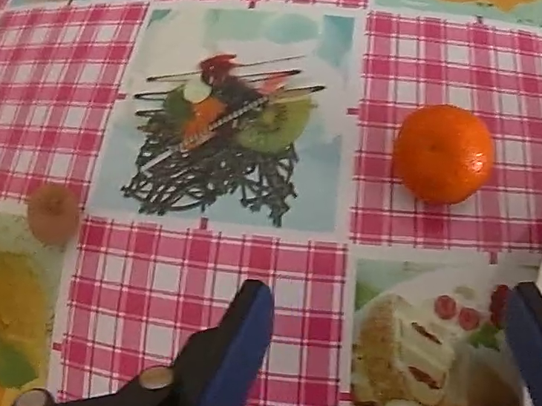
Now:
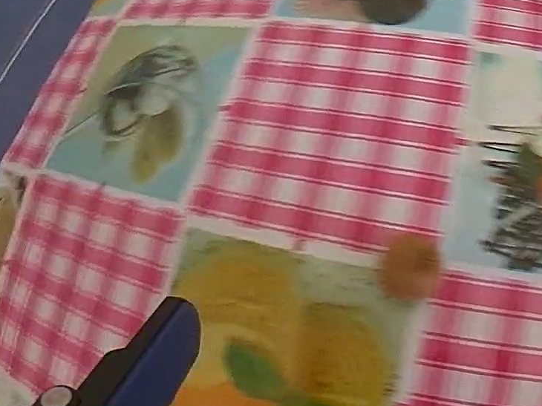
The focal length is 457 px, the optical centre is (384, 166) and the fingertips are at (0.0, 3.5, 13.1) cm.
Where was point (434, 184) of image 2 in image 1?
[91, 138]
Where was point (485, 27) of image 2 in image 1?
out of view
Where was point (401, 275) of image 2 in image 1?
[37, 221]
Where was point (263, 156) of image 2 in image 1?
out of view
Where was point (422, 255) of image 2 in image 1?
[48, 202]
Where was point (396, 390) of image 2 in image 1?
[54, 331]
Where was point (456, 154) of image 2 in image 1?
[113, 108]
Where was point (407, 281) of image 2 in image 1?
[40, 226]
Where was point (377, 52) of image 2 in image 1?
[72, 25]
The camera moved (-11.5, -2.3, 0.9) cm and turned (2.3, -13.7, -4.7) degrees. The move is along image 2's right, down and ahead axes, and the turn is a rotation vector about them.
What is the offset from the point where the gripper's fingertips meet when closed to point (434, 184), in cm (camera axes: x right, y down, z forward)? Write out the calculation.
Same point in image 1: (91, 138)
Lens distortion: too large to triangulate
Depth by eye: about 20.8 cm
Right of the camera = (x - centre x) * depth / focal length = (434 - 384) * 20.8 / 457 = 2.3 cm
Down from the camera = (y - centre y) * depth / focal length = (184 - 166) * 20.8 / 457 = 0.8 cm
From the fingertips = (right, down, depth) - fingertips = (2.3, 0.8, 20.8) - (0.0, 3.5, 13.1) = (2.3, -2.7, 7.7) cm
Would closing now pinch that exact spot? no
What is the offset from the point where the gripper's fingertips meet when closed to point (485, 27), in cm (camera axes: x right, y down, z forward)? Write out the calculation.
Same point in image 1: out of view, so can't triangulate
Depth by eye: about 24.5 cm
Right of the camera: about 5.7 cm
Down from the camera: about -7.8 cm
From the fingertips = (right, down, depth) - fingertips = (5.7, -7.8, 24.5) - (0.0, 3.5, 13.1) = (5.7, -11.3, 11.4) cm
Would closing now pinch that exact spot? no
